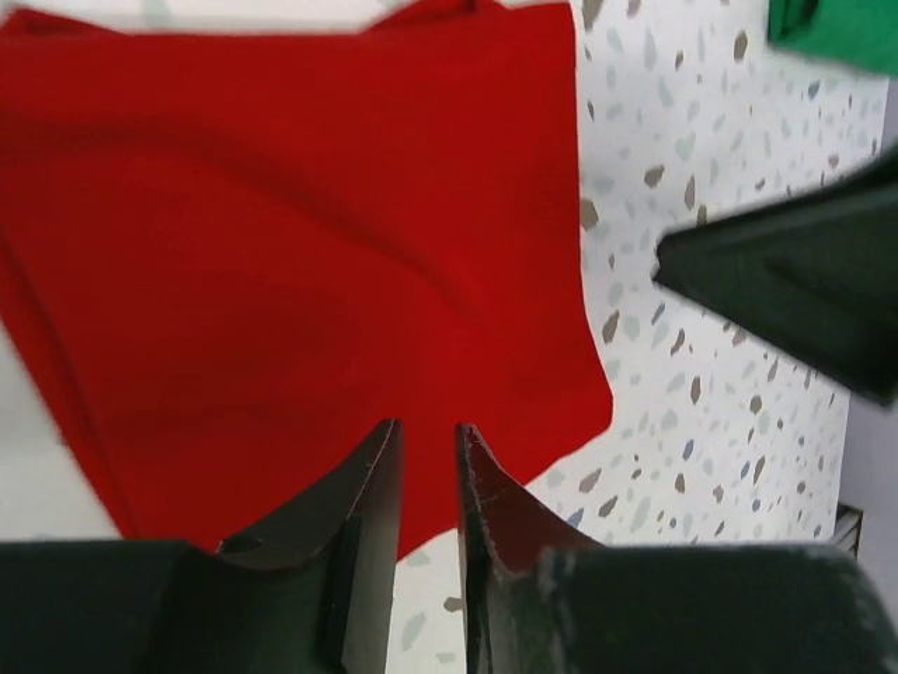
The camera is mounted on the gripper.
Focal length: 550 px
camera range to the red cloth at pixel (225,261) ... 0.17 metres
